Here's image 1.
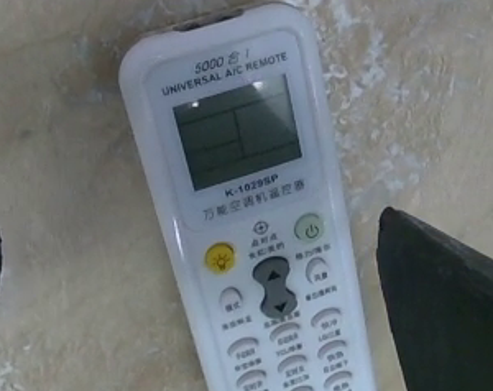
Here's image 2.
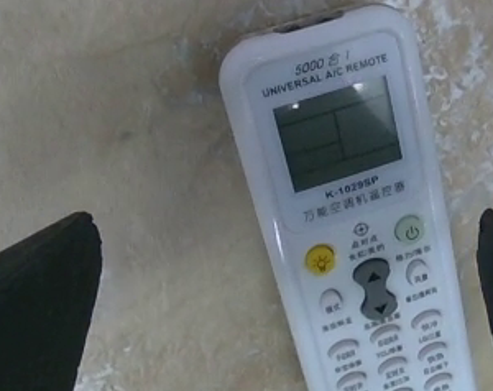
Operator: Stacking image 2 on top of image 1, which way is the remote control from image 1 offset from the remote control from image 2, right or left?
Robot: Left.
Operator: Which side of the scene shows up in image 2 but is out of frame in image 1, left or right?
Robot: Left.
